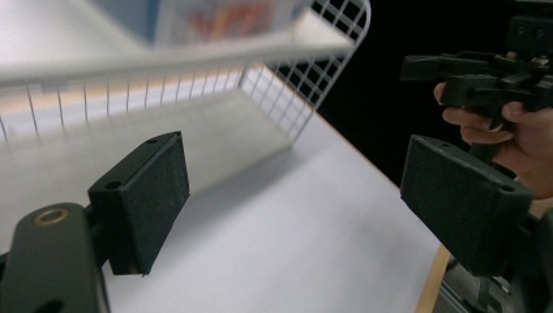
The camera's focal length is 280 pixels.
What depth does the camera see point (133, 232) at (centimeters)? 7.2cm
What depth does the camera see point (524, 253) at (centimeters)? 6.6cm
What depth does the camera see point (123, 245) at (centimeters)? 7.3cm
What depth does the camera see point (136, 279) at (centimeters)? 27.3cm
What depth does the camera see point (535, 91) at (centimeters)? 24.2cm
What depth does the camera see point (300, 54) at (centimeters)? 31.8cm
